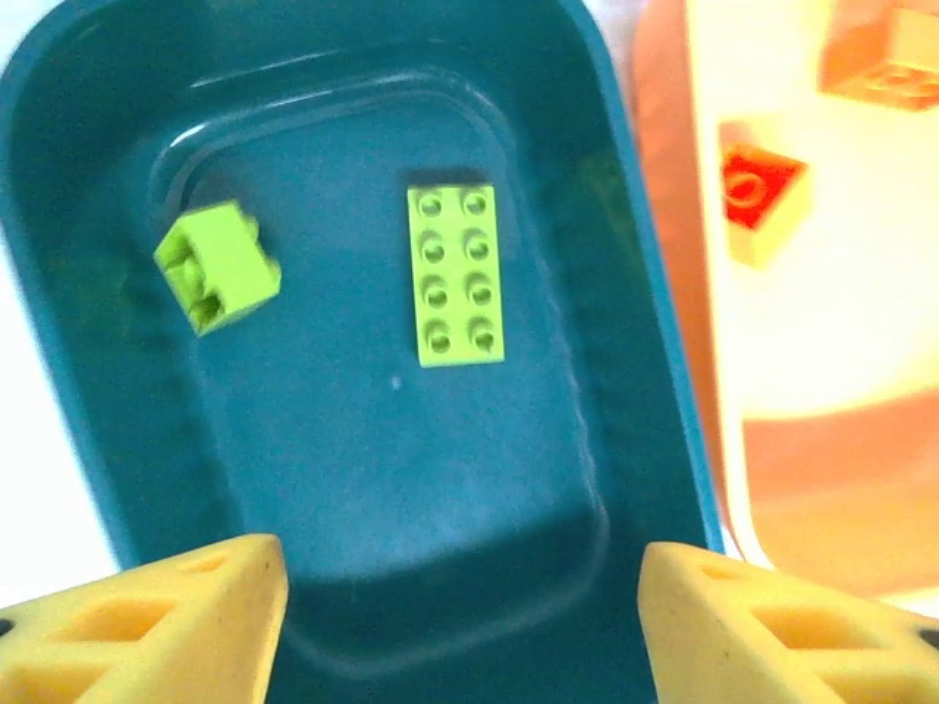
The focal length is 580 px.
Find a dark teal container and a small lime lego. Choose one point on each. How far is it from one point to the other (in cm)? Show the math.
Dark teal container: at (90, 294), depth ≈ 16.1 cm
Small lime lego: at (219, 267), depth ≈ 17.7 cm
Gap across the image ≈ 3.2 cm
Depth gap = 17.7 - 16.1 = 1.6 cm
Distance = √(gap across the image² + depth gap²) = √(3.2² + 1.6²) = 3.6 cm
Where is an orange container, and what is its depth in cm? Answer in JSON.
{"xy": [820, 427], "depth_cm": 24.6}
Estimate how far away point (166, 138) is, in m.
0.190
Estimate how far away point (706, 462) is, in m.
0.170
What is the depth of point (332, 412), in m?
0.217
